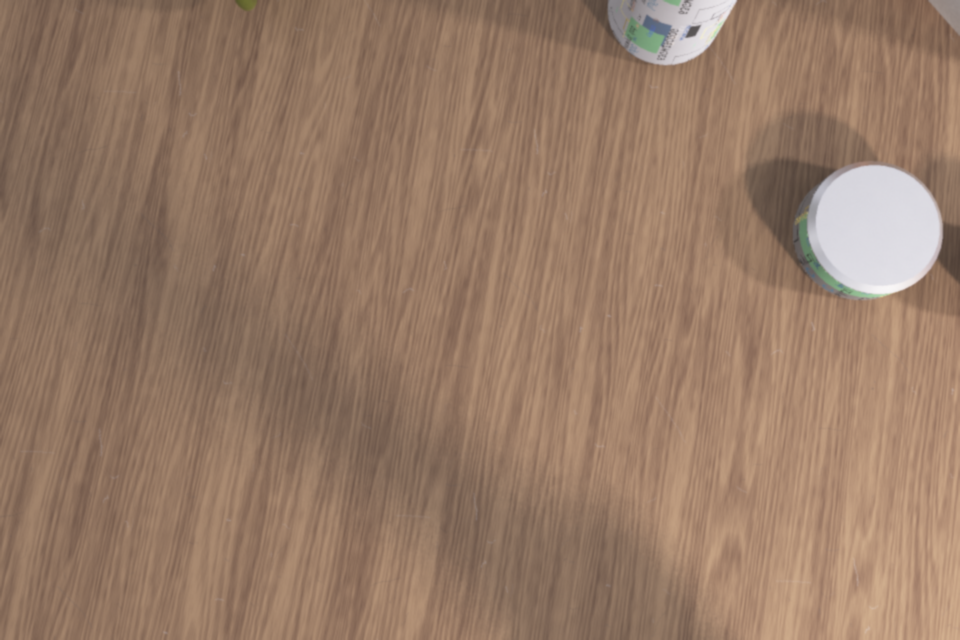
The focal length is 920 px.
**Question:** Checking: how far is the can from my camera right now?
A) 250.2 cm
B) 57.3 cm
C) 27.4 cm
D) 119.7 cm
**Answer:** B

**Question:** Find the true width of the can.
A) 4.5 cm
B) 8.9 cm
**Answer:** B

